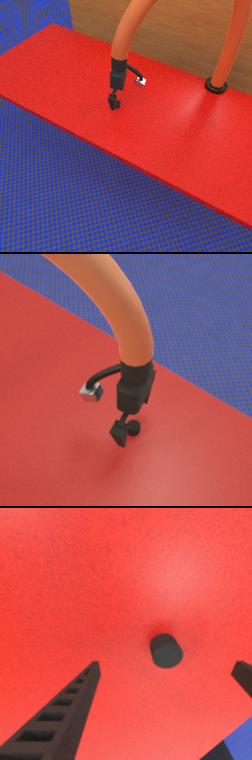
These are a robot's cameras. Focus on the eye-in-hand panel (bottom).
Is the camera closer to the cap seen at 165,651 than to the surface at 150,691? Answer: Yes
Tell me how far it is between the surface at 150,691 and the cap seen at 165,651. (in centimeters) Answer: 8.2 cm
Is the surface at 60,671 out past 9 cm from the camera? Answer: Yes
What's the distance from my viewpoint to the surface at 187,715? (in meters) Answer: 0.176 m
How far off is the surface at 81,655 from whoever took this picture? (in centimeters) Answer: 13.2 cm
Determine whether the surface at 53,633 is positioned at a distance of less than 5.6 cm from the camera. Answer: No
